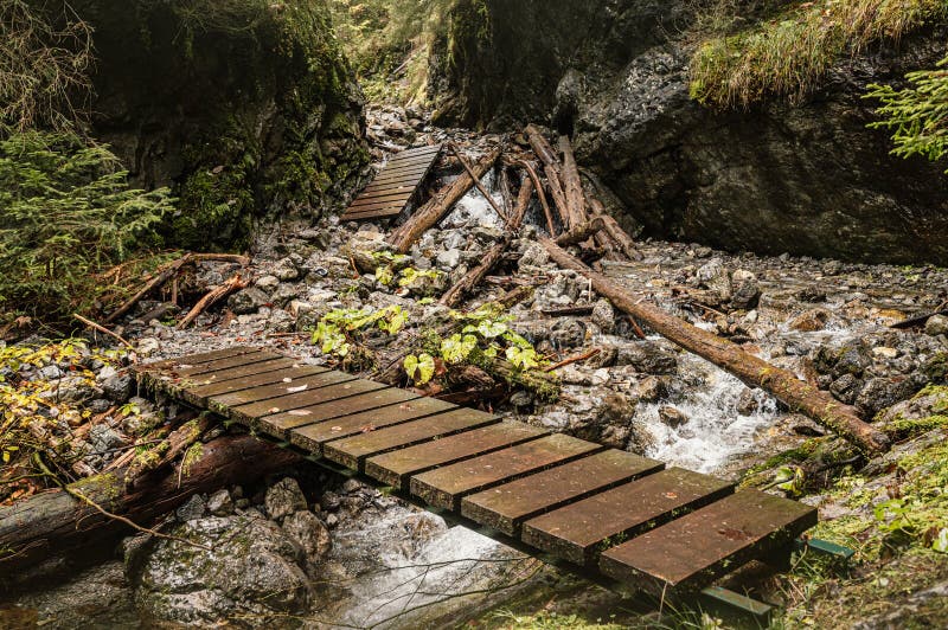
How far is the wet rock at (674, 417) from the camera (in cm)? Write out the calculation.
Endpoints: (658, 408), (685, 424)
Actual size ≈ 27.8 cm
Size in pixels = √((685 - 658)² + (424 - 408)²) = 31 px
Focal length ≈ 610 px
Depth = focal length × actual size / size in pixels = 610 × 27.8 / 31 = 547.0 cm
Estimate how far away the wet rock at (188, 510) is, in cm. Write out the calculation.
Endpoints: (177, 521), (204, 497)
Actual size ≈ 23.3 cm
Size in pixels = √((204 - 177)² + (521 - 497)²) = 36 px
Depth = focal length × actual size / size in pixels = 610 × 23.3 / 36 = 394.8 cm
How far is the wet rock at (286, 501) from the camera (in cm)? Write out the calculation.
Endpoints: (263, 508), (303, 493)
Actual size ≈ 29.1 cm
Size in pixels = √((303 - 263)² + (508 - 493)²) = 43 px
Depth = focal length × actual size / size in pixels = 610 × 29.1 / 43 = 412.8 cm
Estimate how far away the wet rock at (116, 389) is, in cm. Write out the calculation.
Endpoints: (101, 387), (135, 387)
Actual size ≈ 26.9 cm
Size in pixels = 135 - 101 = 34 px
Depth = focal length × actual size / size in pixels = 610 × 26.9 / 34 = 482.6 cm
